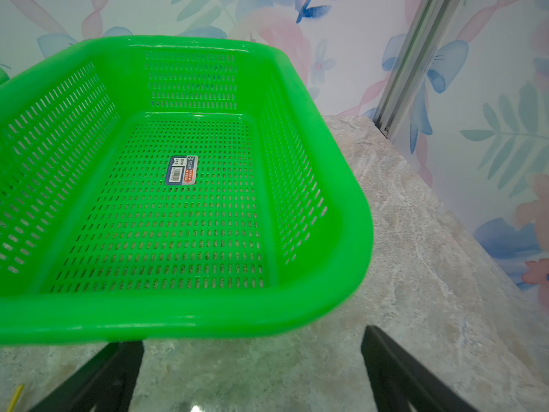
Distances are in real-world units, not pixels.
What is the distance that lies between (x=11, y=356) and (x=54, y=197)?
0.12 meters

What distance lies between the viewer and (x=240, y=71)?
0.35 meters

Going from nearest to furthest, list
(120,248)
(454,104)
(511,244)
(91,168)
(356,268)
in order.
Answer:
(356,268), (120,248), (91,168), (511,244), (454,104)

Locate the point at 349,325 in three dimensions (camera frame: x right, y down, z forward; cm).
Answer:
(5.9, 8.9, 19.0)

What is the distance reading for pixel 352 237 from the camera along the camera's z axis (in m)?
0.12

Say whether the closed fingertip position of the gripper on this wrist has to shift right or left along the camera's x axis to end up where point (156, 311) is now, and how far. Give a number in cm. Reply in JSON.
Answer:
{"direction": "left", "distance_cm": 3.7}

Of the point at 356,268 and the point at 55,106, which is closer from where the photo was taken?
the point at 356,268

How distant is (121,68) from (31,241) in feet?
0.84

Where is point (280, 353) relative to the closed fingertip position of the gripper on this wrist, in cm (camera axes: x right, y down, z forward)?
(1.1, 4.9, 7.4)

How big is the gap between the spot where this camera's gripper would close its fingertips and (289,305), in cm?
1.8

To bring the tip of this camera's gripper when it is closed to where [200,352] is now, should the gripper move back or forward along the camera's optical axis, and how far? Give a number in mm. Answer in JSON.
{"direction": "forward", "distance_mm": 66}

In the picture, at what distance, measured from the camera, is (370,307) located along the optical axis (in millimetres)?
203

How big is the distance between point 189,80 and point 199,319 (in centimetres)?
35.5

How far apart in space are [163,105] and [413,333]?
0.41 metres

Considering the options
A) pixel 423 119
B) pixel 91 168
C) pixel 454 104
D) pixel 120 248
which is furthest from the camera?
pixel 423 119

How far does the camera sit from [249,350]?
16.6 centimetres

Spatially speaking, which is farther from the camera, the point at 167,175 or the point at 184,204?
the point at 167,175

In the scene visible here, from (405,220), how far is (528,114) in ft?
0.48

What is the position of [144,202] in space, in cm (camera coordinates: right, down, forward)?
(-14.2, -0.4, 24.0)

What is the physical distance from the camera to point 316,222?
0.16 metres

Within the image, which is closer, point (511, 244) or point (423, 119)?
point (511, 244)

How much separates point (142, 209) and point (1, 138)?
4.50 inches

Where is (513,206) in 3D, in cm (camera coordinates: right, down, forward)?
(25.3, 0.0, 26.8)

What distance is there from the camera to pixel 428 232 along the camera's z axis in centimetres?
27.4

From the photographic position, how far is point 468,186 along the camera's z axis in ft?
1.03

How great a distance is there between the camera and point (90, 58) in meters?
0.27

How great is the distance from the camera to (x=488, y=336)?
0.20 meters
